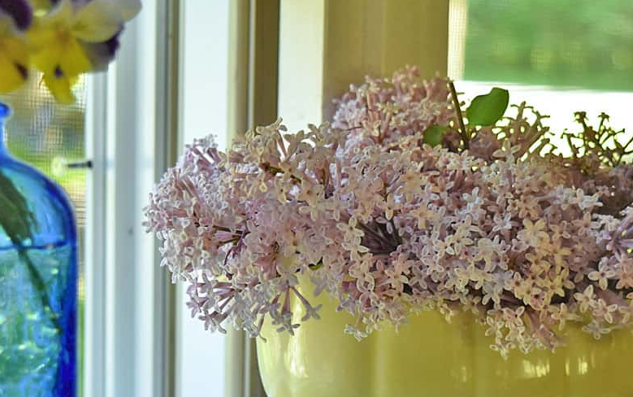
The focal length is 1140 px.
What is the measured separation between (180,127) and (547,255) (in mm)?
436

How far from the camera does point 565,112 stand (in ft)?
4.32

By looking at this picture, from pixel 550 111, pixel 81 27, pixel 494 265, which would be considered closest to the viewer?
pixel 81 27

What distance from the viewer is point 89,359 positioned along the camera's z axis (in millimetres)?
1053

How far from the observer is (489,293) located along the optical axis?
0.67 meters

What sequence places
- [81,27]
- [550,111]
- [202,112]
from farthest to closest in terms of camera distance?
[550,111]
[202,112]
[81,27]

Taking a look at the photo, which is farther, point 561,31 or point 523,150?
point 561,31

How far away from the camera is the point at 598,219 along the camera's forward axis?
2.38ft

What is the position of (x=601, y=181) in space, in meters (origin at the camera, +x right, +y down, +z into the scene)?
(0.20, -0.01, 0.79)

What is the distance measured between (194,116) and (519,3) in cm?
45

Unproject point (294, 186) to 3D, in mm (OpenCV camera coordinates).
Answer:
(-13, -7, 681)

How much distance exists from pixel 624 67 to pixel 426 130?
2.33 ft

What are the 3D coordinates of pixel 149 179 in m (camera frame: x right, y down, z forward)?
(-0.15, -0.02, 1.02)

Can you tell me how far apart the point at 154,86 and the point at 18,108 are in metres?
0.12

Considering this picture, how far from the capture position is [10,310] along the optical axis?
54cm

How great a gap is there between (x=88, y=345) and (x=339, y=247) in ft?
1.48

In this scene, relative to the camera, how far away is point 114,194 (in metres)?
1.03

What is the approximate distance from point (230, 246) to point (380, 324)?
0.11m

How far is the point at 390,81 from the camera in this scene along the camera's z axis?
0.82 metres

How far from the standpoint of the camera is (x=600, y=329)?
703mm

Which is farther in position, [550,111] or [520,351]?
[550,111]

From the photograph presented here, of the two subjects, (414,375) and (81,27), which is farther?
(414,375)

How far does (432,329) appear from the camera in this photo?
2.34ft
